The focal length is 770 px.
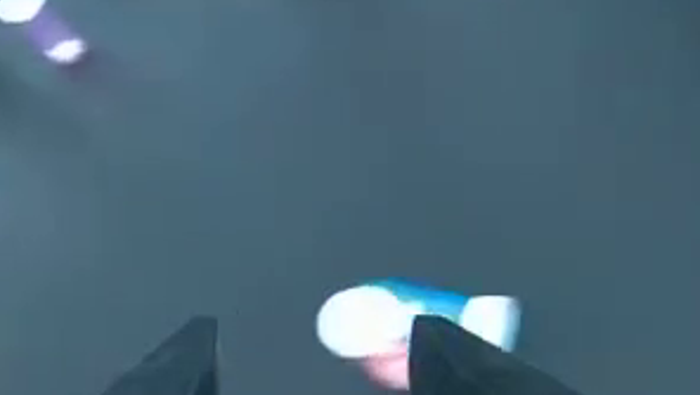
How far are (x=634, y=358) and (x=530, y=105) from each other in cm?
13.6

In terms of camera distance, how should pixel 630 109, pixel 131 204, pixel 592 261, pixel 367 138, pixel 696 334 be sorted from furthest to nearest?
pixel 131 204 → pixel 367 138 → pixel 630 109 → pixel 592 261 → pixel 696 334

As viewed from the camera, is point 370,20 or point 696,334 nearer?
point 696,334

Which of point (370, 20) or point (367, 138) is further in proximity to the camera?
point (370, 20)

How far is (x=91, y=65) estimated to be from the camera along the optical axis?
0.555 metres

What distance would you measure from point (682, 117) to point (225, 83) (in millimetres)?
261

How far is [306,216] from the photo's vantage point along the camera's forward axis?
1.353 ft

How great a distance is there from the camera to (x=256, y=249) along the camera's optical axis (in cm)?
41.3

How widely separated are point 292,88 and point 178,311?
0.150 meters

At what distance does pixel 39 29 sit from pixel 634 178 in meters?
0.413

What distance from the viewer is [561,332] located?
33.4 centimetres

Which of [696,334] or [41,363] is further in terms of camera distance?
[41,363]

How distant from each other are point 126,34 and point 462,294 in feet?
1.110

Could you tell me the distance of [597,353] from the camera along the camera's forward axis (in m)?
0.324

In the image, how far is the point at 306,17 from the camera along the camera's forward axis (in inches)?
19.27

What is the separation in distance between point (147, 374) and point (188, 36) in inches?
18.66

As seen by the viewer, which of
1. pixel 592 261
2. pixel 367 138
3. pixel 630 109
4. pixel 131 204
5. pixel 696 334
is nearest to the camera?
pixel 696 334

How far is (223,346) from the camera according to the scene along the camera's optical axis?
39.1 cm

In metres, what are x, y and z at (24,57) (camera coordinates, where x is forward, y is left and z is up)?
(0.596, 0.266, 0.115)

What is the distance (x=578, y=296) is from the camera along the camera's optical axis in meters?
0.339

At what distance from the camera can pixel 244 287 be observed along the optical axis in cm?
40.4

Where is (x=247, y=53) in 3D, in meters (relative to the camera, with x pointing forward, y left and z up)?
(0.495, 0.068, 0.094)

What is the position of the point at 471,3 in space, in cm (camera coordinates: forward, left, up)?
(44.4, -6.6, 10.8)
